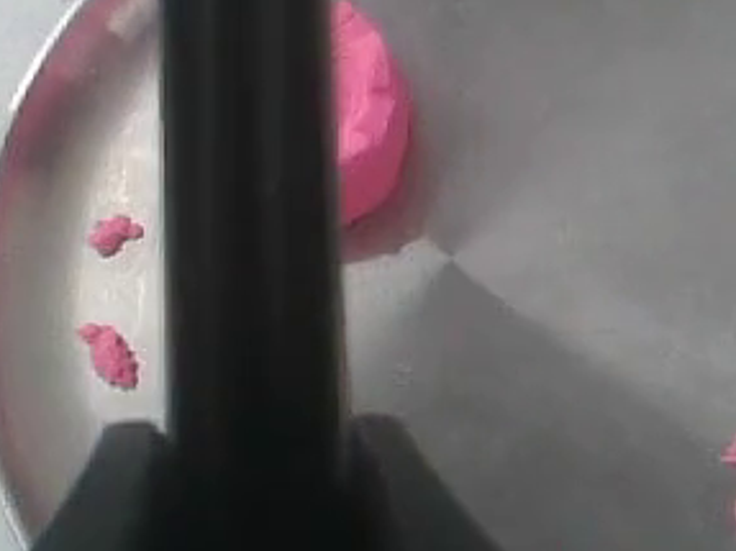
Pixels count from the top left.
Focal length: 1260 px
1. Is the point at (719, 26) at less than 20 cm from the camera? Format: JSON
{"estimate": false}
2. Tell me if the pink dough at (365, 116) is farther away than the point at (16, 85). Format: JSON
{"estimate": false}
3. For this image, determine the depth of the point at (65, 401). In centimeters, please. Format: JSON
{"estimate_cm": 33.1}
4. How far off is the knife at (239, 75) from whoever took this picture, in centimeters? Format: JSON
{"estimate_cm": 10.5}
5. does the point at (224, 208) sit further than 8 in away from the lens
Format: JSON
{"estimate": false}
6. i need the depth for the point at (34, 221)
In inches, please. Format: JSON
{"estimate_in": 13.4}
